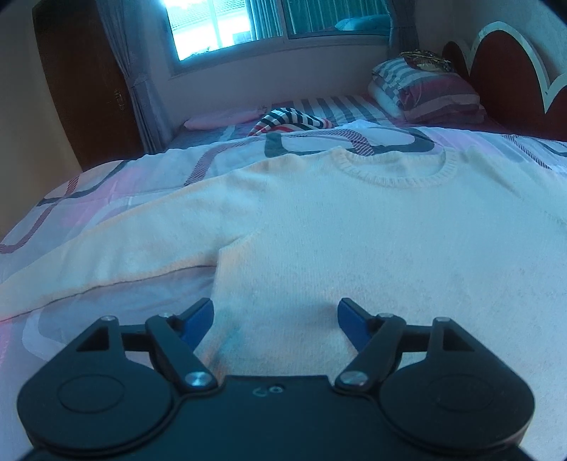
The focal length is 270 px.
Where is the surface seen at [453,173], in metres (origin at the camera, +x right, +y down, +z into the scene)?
(0.206, -0.080, 0.256)

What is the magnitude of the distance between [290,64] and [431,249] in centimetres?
176.9

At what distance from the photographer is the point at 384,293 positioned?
0.526 ft

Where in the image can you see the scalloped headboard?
(503, 71)

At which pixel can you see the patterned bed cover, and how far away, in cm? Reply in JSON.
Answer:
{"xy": [106, 184], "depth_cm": 39.3}

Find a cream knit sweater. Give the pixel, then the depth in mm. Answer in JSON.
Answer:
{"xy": [354, 231], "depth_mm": 208}

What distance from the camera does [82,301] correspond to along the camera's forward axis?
0.647 ft

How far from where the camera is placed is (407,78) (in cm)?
104.4

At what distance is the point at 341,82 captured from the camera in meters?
1.538

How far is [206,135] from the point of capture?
137.2 cm

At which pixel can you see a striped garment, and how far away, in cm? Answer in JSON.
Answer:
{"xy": [291, 122], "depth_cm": 80.1}

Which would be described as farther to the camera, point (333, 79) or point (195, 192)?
point (333, 79)

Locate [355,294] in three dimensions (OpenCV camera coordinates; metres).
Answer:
(0.050, 0.034, 0.164)

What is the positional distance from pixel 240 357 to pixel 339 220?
0.138 m

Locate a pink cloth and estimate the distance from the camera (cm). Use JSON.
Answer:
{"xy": [220, 118], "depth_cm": 148.5}

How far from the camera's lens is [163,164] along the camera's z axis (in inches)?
16.04

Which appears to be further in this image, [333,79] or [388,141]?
[333,79]

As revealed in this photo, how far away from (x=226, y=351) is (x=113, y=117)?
2.196 m

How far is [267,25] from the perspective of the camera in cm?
140.5

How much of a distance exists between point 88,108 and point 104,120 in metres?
0.205

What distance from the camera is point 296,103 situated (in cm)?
156.7

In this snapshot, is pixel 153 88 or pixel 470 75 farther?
pixel 153 88
